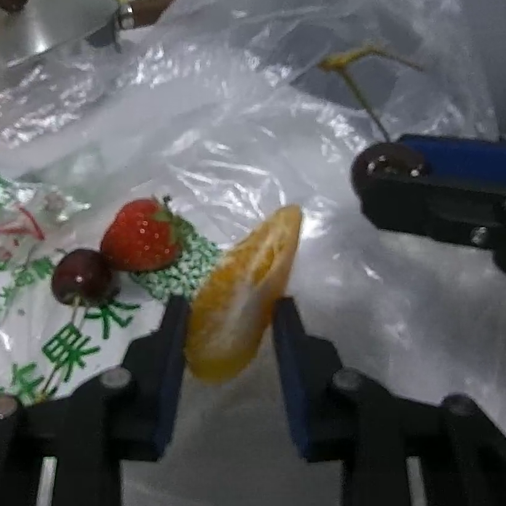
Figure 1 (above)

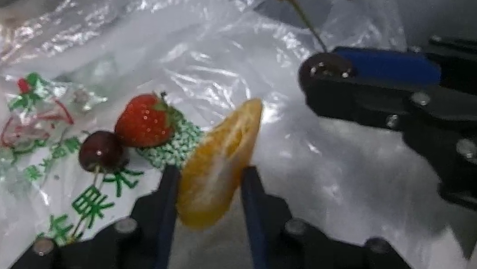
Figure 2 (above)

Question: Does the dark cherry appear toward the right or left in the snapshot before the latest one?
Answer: left

